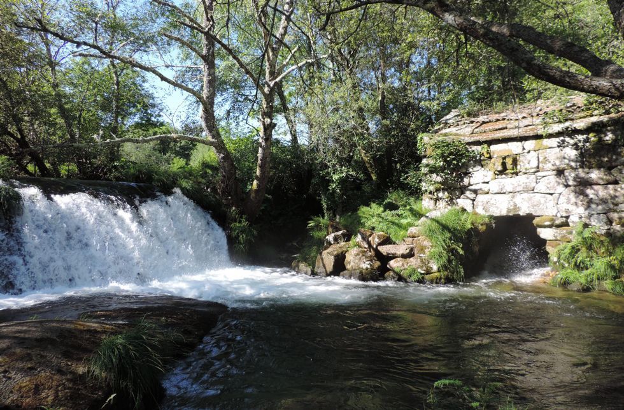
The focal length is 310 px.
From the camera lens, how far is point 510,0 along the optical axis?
5.29 metres

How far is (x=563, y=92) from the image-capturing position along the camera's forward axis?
23.8 ft

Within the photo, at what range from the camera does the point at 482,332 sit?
13.9 feet

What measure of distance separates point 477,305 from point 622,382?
8.97 ft

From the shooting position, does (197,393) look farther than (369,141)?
No

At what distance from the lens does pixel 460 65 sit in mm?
7801

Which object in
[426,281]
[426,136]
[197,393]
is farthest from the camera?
[426,136]

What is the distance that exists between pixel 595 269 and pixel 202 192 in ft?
34.5

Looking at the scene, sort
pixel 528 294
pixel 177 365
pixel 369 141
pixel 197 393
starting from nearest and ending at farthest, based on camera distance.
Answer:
1. pixel 197 393
2. pixel 177 365
3. pixel 528 294
4. pixel 369 141

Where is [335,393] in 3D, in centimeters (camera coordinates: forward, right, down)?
(287, 21, 172)

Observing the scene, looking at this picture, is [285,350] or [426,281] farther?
[426,281]

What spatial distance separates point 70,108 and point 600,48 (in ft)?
50.1

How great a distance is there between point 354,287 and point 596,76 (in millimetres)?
5508

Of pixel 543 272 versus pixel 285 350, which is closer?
pixel 285 350

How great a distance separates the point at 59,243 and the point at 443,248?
8.72m

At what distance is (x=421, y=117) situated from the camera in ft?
35.8

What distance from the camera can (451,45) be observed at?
764cm

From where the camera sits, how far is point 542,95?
7.75 metres

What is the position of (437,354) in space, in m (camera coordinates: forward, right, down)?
(3.60, 1.44, 1.72)

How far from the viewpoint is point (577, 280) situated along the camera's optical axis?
643 cm

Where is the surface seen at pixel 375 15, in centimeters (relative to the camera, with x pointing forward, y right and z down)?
(733, 150, -444)

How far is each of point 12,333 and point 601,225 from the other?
9804 millimetres

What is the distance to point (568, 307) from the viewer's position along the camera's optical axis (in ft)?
17.2
